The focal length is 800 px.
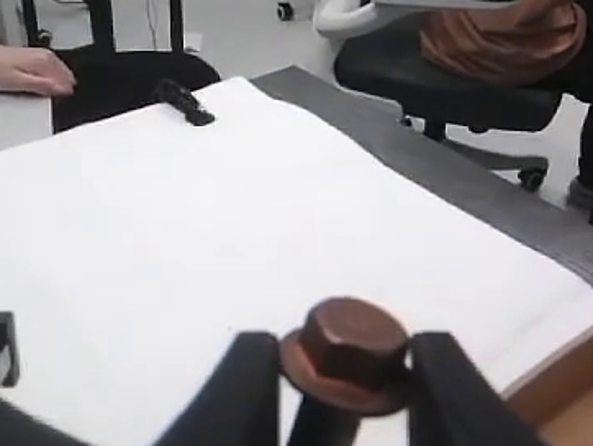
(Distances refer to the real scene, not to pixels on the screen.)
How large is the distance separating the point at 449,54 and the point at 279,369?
1.490 meters

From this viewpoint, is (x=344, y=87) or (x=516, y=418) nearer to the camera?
(x=516, y=418)

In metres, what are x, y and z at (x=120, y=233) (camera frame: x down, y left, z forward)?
(0.007, 0.126, 0.588)

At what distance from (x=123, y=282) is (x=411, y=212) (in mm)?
222

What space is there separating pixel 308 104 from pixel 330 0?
0.784m

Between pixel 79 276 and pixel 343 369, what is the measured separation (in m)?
0.462

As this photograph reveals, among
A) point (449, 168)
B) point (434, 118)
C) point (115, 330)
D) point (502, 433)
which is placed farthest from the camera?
point (434, 118)

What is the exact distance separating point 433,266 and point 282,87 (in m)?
0.303

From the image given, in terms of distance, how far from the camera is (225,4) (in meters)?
2.948

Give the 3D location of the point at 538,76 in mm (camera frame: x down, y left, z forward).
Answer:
(-280, -462, 1501)

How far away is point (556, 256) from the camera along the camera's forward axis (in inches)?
23.02

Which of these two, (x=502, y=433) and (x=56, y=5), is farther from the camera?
(x=56, y=5)

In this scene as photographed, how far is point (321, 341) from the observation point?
112 mm

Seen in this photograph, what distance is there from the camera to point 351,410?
0.109 meters

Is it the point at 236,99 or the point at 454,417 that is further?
the point at 236,99

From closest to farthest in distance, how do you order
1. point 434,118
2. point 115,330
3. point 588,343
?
point 588,343 < point 115,330 < point 434,118

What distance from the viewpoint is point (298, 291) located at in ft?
1.777

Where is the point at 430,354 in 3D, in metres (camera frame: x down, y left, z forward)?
(0.017, -0.018, 0.107)

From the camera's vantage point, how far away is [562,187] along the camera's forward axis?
200.0 centimetres

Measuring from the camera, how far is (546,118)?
1.515 meters

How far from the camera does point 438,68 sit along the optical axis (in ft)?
5.137

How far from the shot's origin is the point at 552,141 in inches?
85.80

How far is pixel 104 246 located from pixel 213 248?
0.076 m
